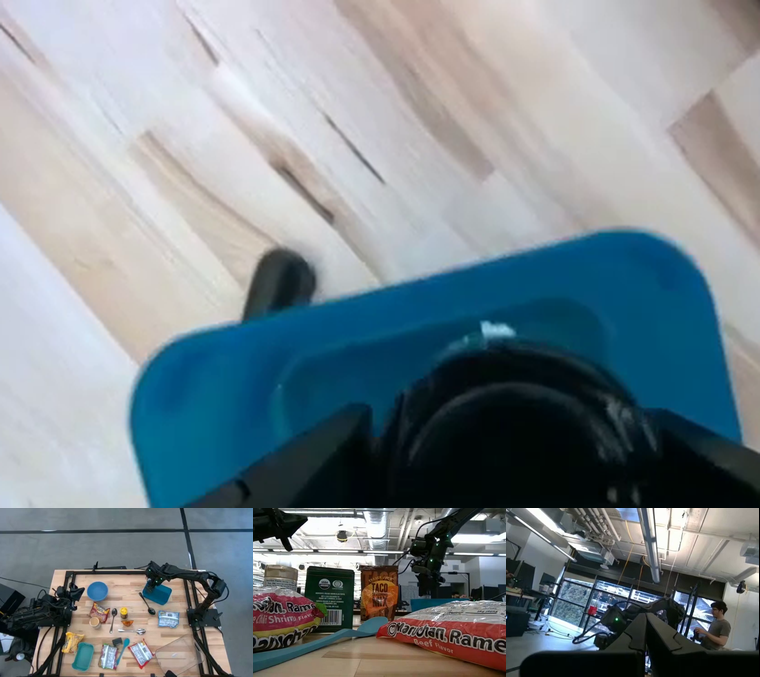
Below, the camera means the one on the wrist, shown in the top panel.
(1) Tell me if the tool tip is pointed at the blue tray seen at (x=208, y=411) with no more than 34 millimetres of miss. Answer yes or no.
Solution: no
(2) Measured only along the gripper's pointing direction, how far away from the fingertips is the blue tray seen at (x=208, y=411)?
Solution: 4 centimetres
